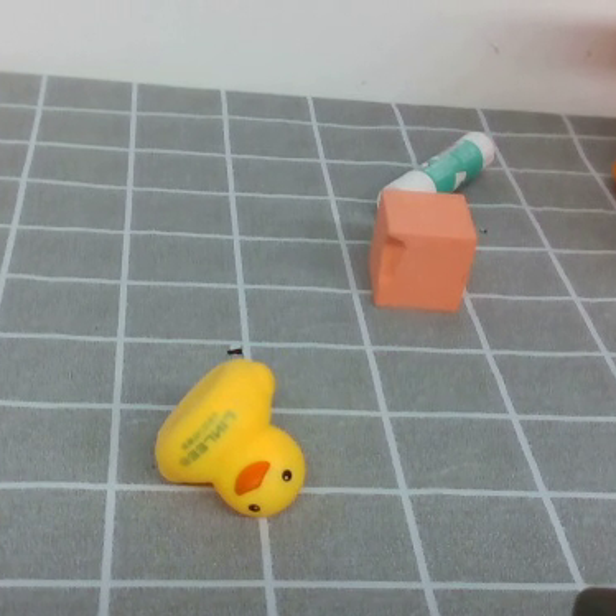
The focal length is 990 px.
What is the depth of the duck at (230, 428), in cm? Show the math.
Actual span ~ 4.5 cm
Edge pixels: (177, 405), (305, 462)
Span in pixels = sqrt((305 - 177)**2 + (462 - 405)**2) = 140 px
Distance from the camera = focal length * actual span / span in pixels = 990 * 4.5 / 140 = 31.8 cm
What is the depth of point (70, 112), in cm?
53.5
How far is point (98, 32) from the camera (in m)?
0.56
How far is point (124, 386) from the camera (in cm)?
36.8
